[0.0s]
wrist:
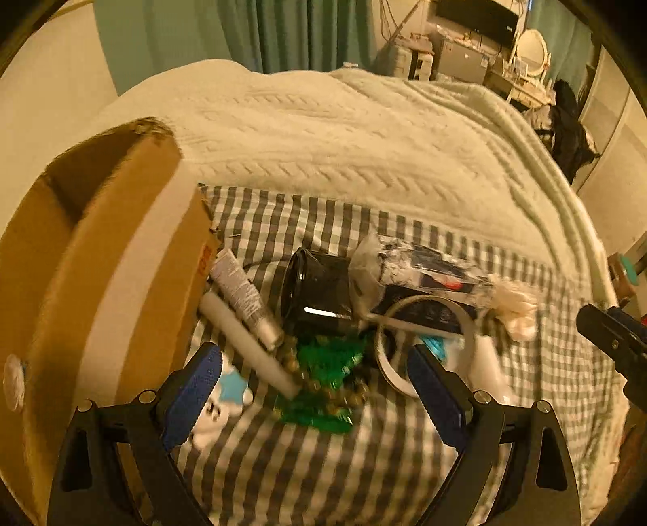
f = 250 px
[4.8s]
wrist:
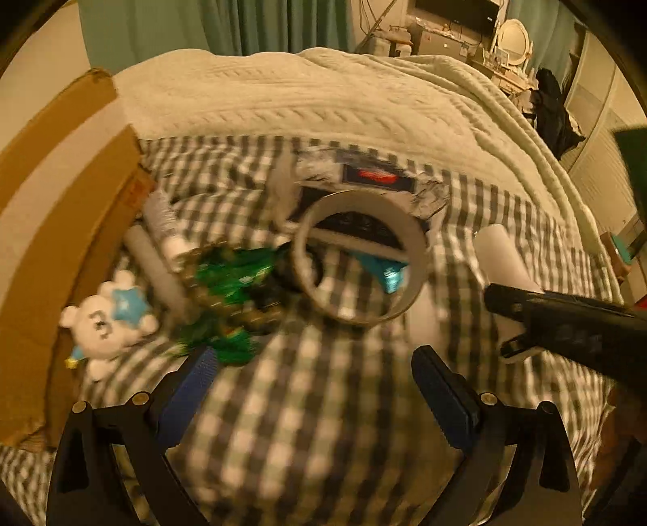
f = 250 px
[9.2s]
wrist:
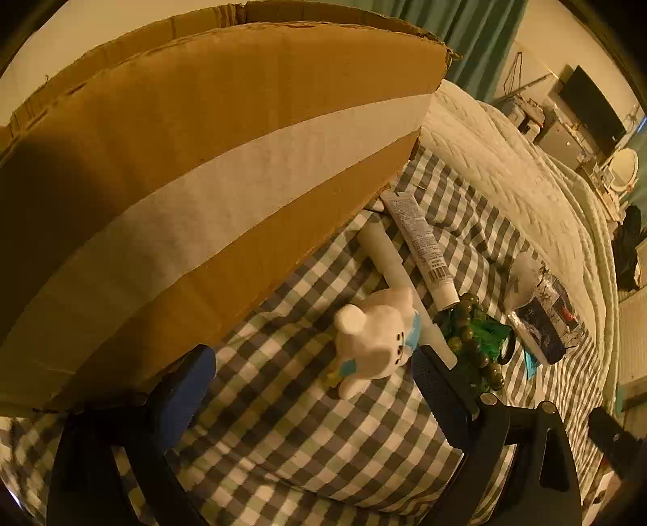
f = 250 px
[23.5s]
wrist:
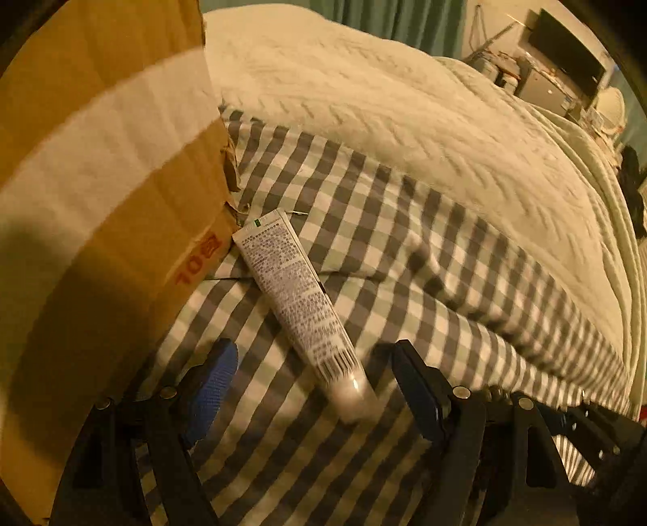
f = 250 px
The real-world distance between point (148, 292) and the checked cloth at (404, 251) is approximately 125 mm.
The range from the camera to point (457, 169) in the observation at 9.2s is 227 mm.
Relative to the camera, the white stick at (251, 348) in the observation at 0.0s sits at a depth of 186 mm.
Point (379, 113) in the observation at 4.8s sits 221 mm from the camera.
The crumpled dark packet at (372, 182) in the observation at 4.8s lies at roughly 148 mm from the camera.
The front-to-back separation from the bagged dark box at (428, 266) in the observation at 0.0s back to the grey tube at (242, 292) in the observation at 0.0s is 30 mm.
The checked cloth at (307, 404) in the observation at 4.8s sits 108 mm from the camera.
